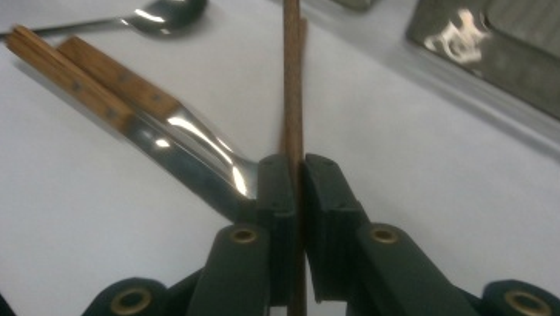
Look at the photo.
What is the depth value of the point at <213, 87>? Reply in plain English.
In camera coordinates, the point at <213, 87> has a depth of 19.2 centimetres.

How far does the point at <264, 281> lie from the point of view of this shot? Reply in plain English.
The estimated depth of the point at <264, 281> from the camera is 5.5 centimetres.

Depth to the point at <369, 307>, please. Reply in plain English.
From the lens, the point at <369, 307> is about 6.2 centimetres away.

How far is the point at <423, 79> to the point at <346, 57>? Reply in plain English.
A string stretched from the point at <423, 79> to the point at <346, 57> would measure 4.6 centimetres.

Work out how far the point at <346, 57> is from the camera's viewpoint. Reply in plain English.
Along the camera's viewing axis, the point at <346, 57> is 20.6 centimetres out.

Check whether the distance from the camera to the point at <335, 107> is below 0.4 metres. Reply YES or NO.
YES

